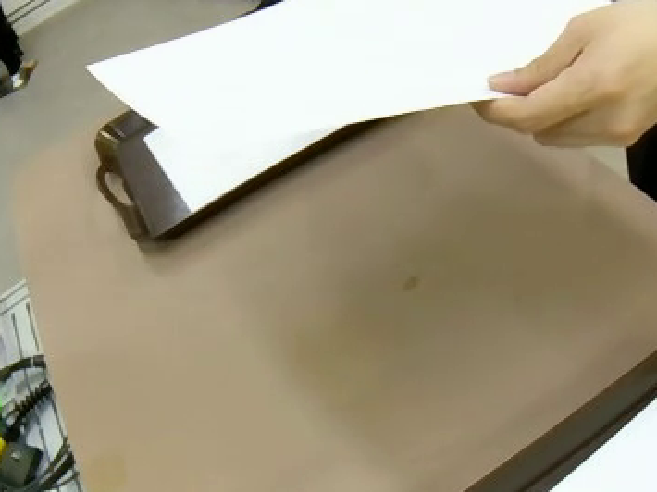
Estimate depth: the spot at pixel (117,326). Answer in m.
I'd estimate 0.677m.

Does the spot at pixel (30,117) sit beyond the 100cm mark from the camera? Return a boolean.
true

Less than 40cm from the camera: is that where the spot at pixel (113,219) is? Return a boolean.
false

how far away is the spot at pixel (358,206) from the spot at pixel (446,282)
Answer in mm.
Approximately 142mm.

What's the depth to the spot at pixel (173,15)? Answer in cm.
Around 322.4cm.

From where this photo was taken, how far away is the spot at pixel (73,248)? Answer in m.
Estimated at 0.786m.

